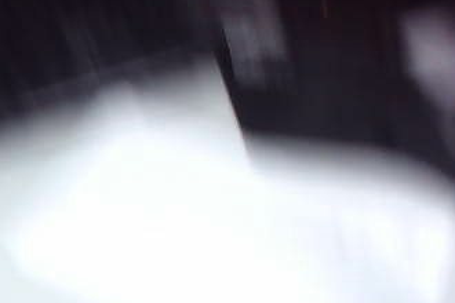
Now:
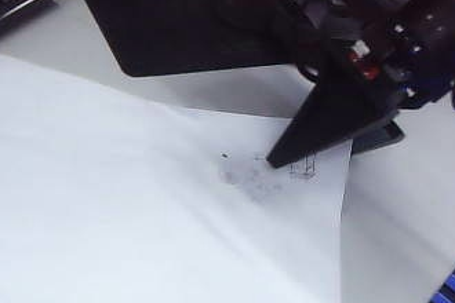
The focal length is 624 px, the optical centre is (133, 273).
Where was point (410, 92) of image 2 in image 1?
moved
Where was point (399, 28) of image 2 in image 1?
moved
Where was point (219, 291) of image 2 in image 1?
out of view
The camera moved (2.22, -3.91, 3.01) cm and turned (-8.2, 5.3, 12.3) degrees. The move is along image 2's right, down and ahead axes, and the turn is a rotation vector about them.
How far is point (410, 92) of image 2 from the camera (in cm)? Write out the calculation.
Match in image 1: it moved, so can't triangulate
Estimated depth ≈ 38.7 cm
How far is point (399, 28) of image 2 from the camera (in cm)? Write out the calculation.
Match in image 1: it moved, so can't triangulate
Estimated depth ≈ 36.1 cm
